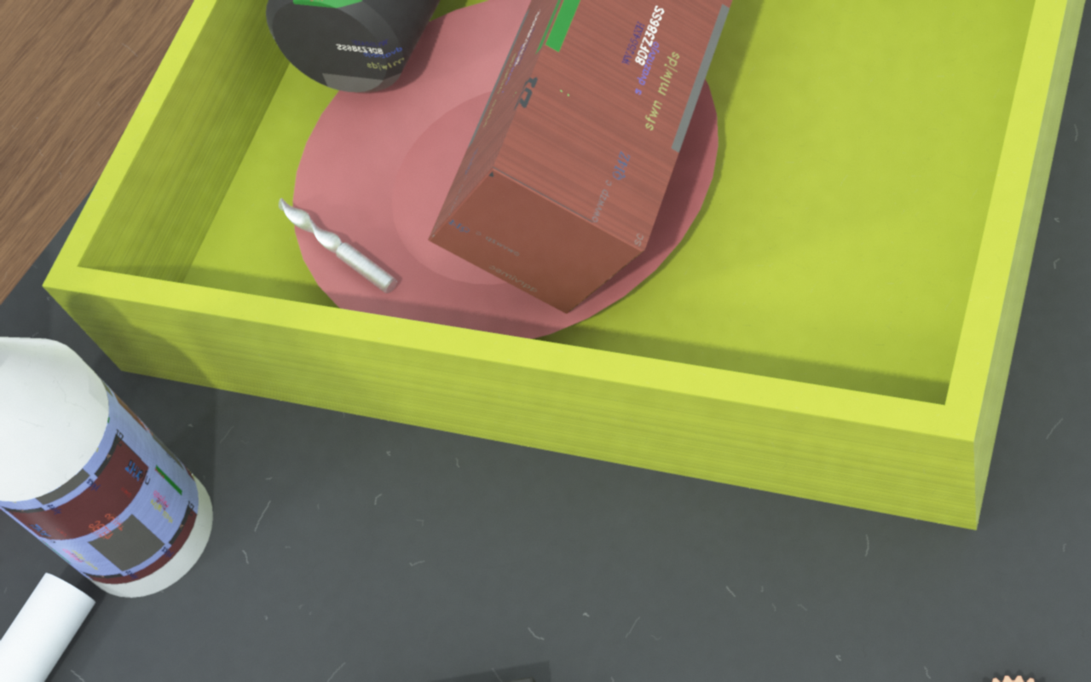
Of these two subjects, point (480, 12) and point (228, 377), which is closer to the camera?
point (228, 377)

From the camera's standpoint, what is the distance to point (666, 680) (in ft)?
1.983

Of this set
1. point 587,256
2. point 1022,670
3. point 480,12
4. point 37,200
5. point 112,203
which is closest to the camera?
point 1022,670

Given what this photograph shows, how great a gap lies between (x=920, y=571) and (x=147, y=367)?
36.3 centimetres

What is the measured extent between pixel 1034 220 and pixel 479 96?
0.277 meters

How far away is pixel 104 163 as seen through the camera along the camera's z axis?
1801 mm

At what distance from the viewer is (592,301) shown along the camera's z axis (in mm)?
677

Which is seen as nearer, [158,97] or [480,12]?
[158,97]

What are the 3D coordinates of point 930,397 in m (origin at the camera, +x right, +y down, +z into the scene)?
(0.156, 0.023, 0.636)

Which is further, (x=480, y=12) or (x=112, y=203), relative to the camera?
(x=480, y=12)

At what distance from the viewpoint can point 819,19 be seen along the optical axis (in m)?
0.753

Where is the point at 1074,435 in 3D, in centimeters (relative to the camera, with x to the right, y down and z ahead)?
(20.8, 3.7, 61.6)

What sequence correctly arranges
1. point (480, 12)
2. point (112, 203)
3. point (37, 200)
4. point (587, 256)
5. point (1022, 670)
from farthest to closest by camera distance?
point (37, 200), point (480, 12), point (112, 203), point (587, 256), point (1022, 670)

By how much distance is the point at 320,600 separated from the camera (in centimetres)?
65.9

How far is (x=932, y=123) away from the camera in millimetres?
705

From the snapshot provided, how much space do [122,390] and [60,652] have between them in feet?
0.440

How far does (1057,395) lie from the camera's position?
62.6 cm

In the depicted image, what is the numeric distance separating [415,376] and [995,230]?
236mm

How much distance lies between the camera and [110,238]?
0.707 metres

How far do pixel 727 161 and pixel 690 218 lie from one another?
5.2cm

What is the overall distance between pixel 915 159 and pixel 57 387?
377mm

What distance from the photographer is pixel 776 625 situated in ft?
1.986

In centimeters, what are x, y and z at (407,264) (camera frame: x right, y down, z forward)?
(-6.4, -3.5, 72.8)
